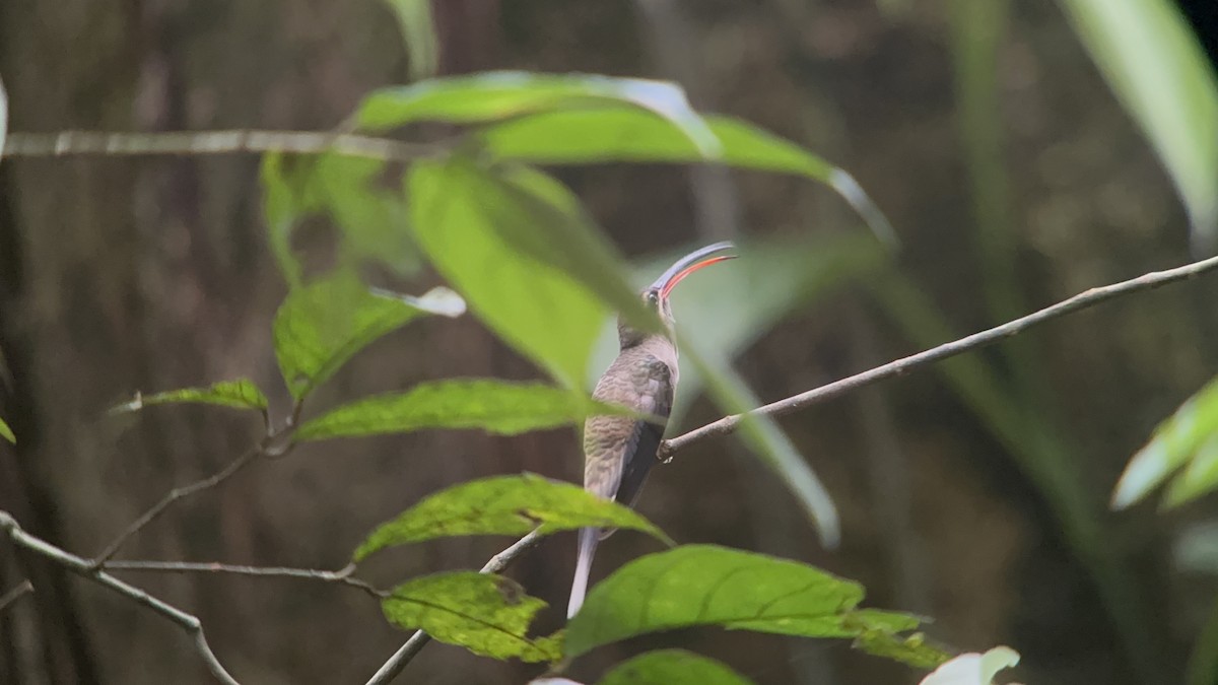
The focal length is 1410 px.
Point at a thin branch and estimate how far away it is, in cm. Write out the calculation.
Position in the image: (252, 570)
Endpoints: (106, 563), (386, 593)
Size in pixels = sqrt((386 - 106)^2 + (593 - 563)^2) = 282 px
Actual size ≈ 11.0 cm
Depth = focal length * actual size / size in pixels = 1410 * 11.0 / 282 = 55.0 cm
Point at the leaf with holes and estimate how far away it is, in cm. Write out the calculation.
Position in the image: (723, 599)
Endpoints: (584, 604), (912, 618)
Size in pixels = sqrt((912 - 584)^2 + (618 - 604)^2) = 328 px
Actual size ≈ 12.0 cm
Depth = focal length * actual size / size in pixels = 1410 * 12.0 / 328 = 51.6 cm
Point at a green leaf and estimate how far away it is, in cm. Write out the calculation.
Position in the image: (668, 149)
Endpoints: (481, 131), (883, 214)
Size in pixels = sqrt((883 - 481)^2 + (214 - 131)^2) = 410 px
Actual size ≈ 11.8 cm
Depth = focal length * actual size / size in pixels = 1410 * 11.8 / 410 = 40.6 cm
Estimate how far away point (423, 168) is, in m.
0.403
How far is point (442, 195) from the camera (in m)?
0.403
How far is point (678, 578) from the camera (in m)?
0.507
